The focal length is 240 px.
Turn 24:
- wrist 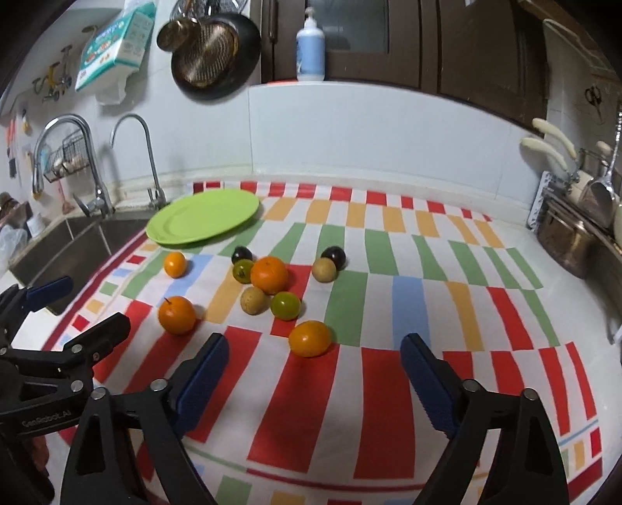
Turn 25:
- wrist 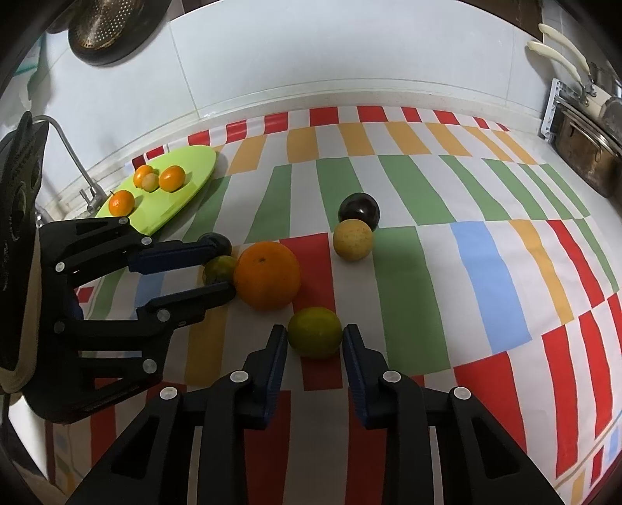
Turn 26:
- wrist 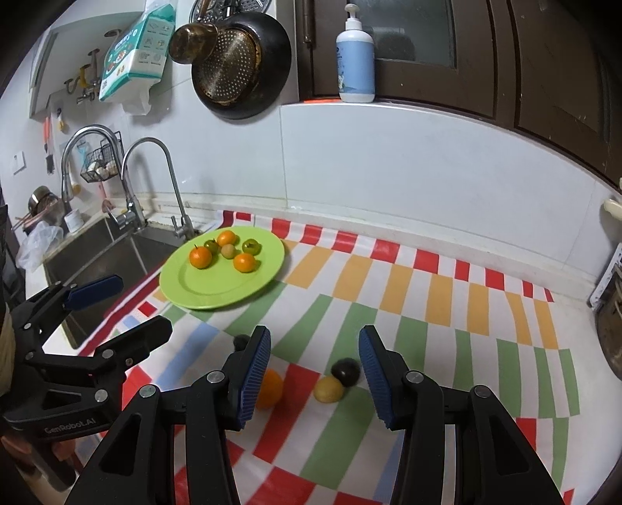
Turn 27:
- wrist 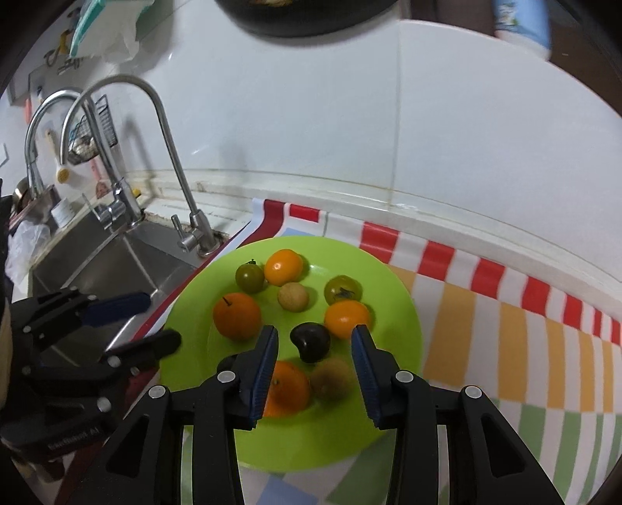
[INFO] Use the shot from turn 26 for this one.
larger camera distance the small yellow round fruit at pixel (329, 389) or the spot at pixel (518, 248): spot at pixel (518, 248)
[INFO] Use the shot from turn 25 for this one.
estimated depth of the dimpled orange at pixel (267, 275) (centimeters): 12.7
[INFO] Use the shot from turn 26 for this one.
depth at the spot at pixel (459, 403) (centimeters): 6.3
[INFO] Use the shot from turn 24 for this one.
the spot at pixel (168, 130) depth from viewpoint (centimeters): 45.4
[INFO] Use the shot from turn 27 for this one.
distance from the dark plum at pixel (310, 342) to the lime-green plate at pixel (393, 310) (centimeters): 7.4
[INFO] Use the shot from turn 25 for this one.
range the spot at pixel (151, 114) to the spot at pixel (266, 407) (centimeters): 46.9
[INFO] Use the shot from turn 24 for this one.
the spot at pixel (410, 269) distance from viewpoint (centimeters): 29.9
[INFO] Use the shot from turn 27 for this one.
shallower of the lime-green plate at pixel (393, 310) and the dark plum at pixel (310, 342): dark plum
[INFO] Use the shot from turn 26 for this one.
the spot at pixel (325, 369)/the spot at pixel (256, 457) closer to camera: spot at pixel (256, 457)
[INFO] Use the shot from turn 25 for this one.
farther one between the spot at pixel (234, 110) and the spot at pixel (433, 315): spot at pixel (234, 110)
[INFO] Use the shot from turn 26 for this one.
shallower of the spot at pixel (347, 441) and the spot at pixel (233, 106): spot at pixel (347, 441)
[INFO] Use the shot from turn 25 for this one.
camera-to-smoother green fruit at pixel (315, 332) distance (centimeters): 11.4
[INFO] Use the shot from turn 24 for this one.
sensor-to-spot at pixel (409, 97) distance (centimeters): 36.1
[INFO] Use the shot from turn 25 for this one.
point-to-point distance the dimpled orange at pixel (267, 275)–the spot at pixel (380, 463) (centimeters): 11.9
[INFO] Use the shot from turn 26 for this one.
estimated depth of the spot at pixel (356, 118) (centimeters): 31.6
